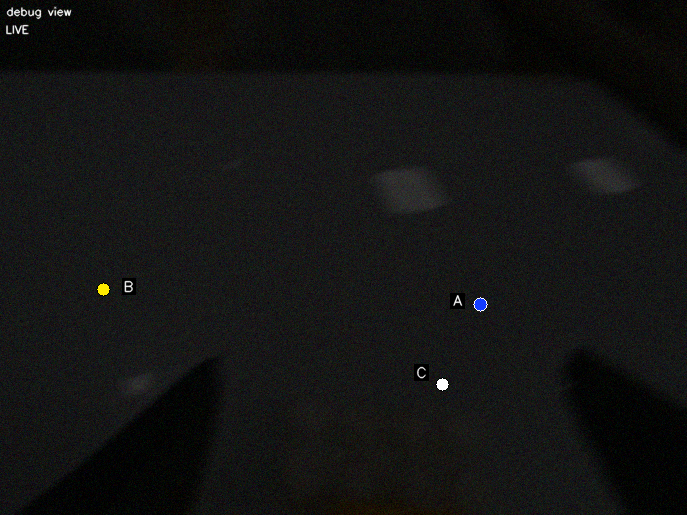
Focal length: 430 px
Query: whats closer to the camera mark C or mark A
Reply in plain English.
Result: The nearer to the camera, of mark C and mark A, is mark C.
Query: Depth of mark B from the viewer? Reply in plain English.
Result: Judging by eye, mark B is 33.2 centimeters from the camera.
